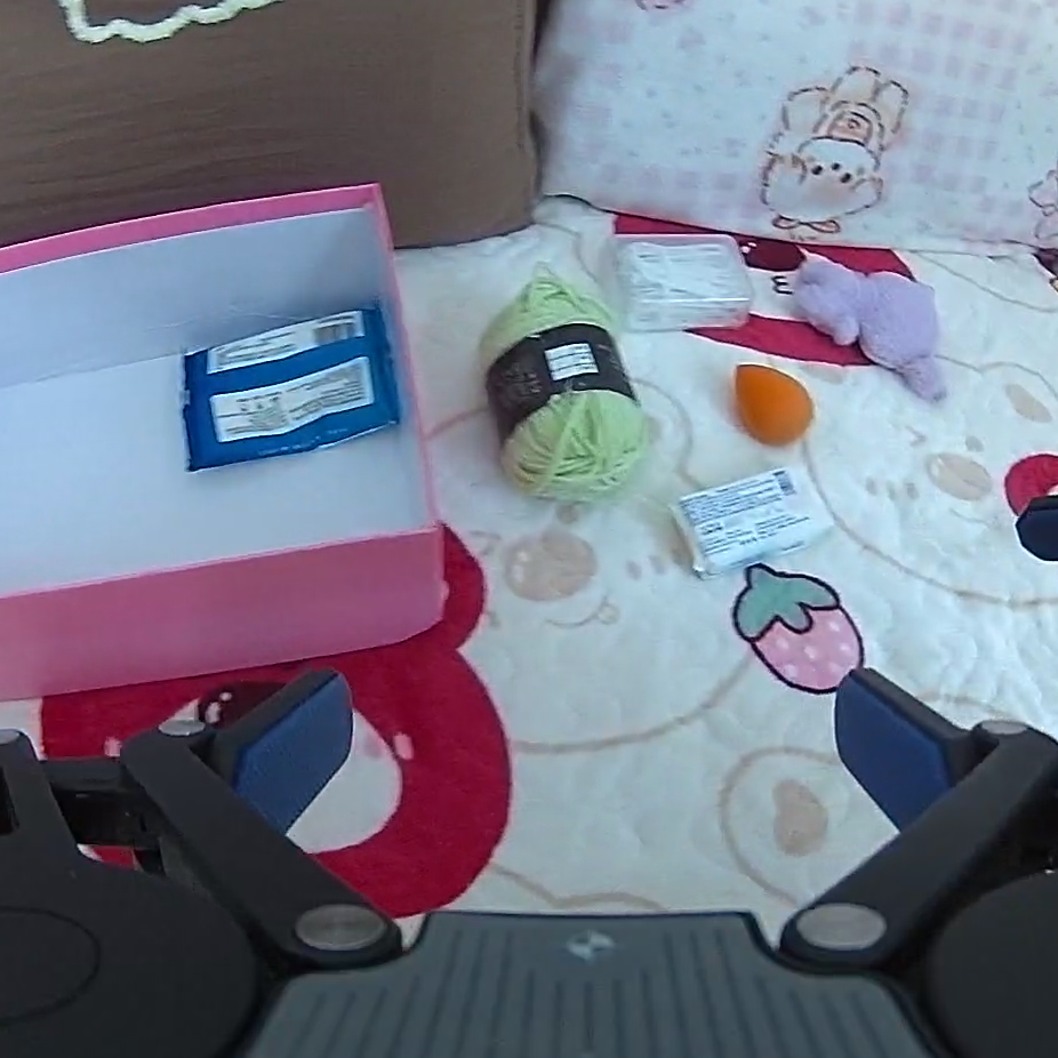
The pink box located at (x=21, y=536) stays where it is. Does the orange sponge need to be moved left or right to reach it?
left
From this view, does the orange sponge appear wider than 6.5 cm? (yes/no)
no
